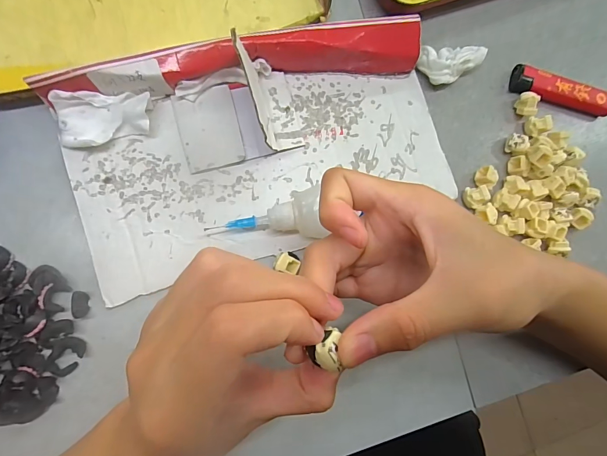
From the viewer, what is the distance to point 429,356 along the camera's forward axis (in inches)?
9.32

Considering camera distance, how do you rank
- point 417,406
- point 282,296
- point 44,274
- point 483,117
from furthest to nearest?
point 483,117
point 417,406
point 44,274
point 282,296

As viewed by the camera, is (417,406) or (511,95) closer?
(417,406)

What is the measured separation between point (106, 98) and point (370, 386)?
247 mm

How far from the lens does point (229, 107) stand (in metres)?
0.23

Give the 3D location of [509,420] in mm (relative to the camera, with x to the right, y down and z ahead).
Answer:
(635, 596, 1078)

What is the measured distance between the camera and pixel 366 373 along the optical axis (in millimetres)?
231

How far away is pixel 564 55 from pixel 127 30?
32.2 cm

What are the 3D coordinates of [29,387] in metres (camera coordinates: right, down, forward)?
(-0.153, 0.089, 0.195)

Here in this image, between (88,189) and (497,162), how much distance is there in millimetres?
277

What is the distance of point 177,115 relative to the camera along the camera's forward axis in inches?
8.77

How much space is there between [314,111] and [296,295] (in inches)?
6.11

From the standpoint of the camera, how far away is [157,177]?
22.0cm

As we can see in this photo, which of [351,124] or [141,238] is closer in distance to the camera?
[141,238]

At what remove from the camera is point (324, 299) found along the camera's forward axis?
0.13 m

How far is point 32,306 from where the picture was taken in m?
0.20

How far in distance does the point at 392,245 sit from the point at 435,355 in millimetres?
112

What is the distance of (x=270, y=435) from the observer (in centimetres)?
21.2

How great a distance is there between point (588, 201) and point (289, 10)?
25.1 centimetres

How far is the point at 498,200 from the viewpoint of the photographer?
0.804ft

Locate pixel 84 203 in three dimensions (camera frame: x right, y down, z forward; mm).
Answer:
(-133, -15, 212)

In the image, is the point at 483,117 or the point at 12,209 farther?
the point at 483,117

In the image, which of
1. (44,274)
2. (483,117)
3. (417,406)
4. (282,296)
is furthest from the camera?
(483,117)
